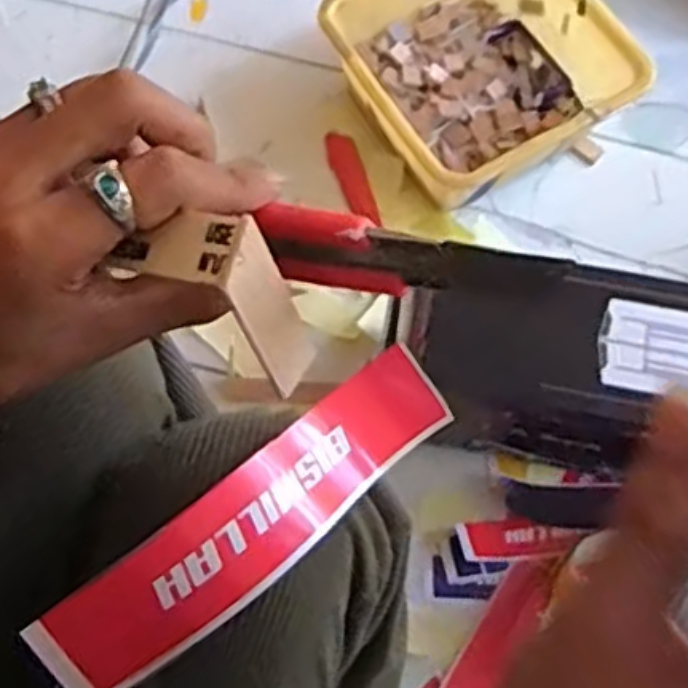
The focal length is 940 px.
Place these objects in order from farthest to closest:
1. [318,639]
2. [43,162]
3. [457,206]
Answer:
[457,206] > [318,639] > [43,162]

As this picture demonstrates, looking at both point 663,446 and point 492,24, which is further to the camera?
point 492,24

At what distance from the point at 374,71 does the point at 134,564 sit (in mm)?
763

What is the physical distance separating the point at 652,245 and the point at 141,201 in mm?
851

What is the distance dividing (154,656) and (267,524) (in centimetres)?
6.7

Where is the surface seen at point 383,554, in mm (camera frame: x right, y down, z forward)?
(19, 101, 454)

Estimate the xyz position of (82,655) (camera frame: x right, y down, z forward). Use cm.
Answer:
(-10.2, 12.1, 36.2)

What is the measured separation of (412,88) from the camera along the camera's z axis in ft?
3.342

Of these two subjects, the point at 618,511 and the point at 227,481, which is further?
the point at 227,481

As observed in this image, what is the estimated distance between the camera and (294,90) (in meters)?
1.083

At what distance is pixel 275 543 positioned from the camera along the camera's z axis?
1.227 ft

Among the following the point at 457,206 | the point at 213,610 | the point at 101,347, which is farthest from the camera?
the point at 457,206

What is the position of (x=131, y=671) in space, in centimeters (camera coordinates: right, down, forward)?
(-8.3, 12.7, 36.3)

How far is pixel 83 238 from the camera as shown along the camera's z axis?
0.277 metres

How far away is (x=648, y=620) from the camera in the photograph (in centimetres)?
24.4

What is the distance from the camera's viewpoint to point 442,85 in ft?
3.341

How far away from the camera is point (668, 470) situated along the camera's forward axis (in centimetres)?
24.3

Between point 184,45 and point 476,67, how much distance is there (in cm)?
33.2

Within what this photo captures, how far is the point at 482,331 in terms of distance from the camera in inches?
33.38

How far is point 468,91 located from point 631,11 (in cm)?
35.6

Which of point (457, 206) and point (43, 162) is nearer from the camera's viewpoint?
point (43, 162)

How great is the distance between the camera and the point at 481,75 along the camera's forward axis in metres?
1.036

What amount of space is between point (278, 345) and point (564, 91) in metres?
0.834
